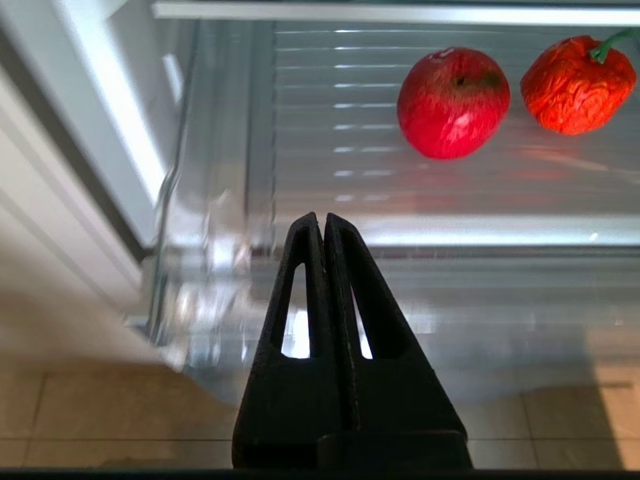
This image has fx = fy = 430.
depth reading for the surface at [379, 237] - 368 mm
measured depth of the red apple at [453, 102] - 287 mm
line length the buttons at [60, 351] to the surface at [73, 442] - not found
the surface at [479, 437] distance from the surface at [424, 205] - 861 mm
